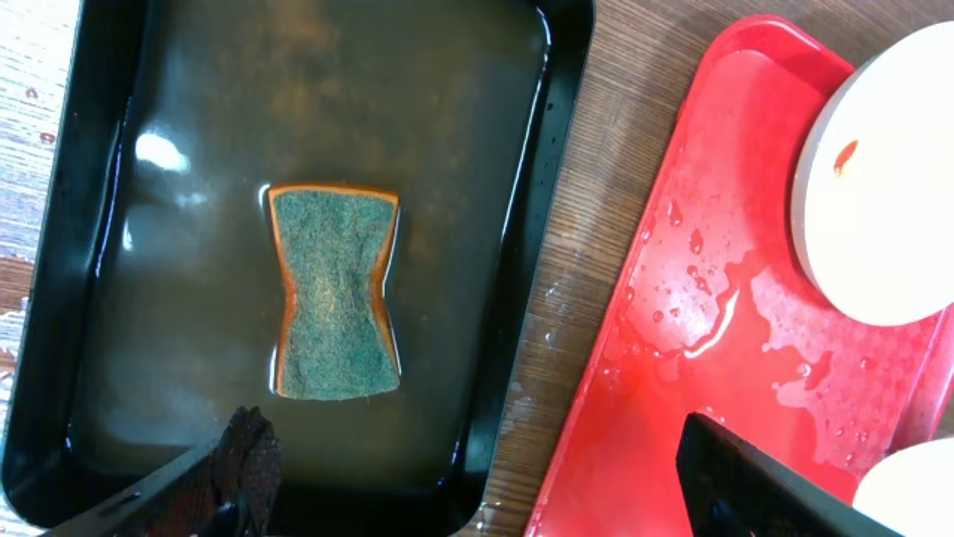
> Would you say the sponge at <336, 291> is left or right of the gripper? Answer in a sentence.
With the gripper as reference, the sponge at <336, 291> sits to the left.
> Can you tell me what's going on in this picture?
A green and orange sponge lies in a black tray of water on a wooden surface, beside a wet red tray with white round items, with dark gripper tips at the bottom edge.
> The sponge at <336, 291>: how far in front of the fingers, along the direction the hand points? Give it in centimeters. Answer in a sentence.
The sponge at <336, 291> lies ahead of the gripper tips, along the gripper axis, by 10.7 cm.
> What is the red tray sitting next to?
The black tray
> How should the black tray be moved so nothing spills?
Keep it level and move slowly
